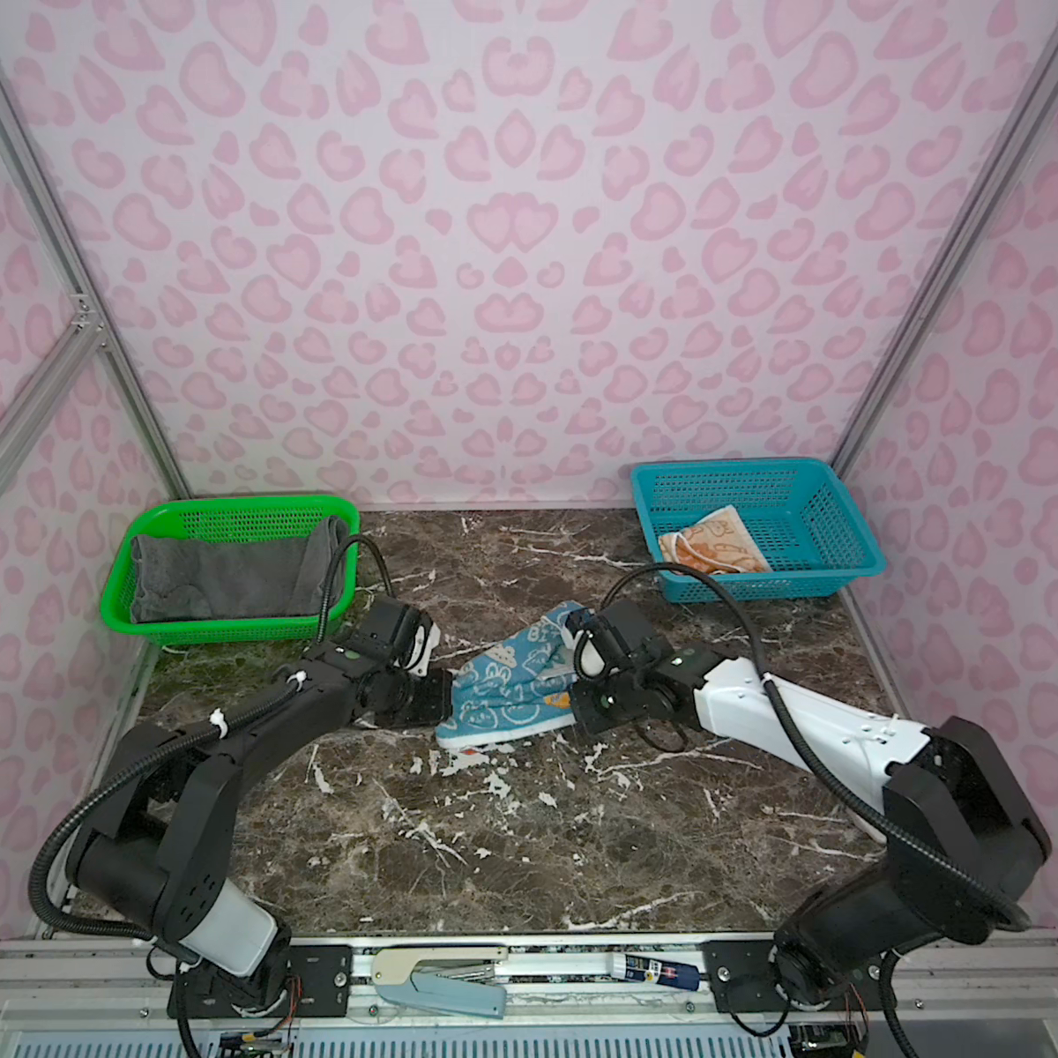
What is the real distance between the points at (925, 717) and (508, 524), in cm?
72.6
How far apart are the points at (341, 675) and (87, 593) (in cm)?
55.5
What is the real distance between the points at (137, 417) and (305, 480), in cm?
29.2
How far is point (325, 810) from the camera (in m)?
0.878
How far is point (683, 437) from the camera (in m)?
1.159
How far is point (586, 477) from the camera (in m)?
1.221
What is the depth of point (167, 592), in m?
1.007
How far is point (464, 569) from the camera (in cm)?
114.1
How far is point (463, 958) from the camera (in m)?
0.735
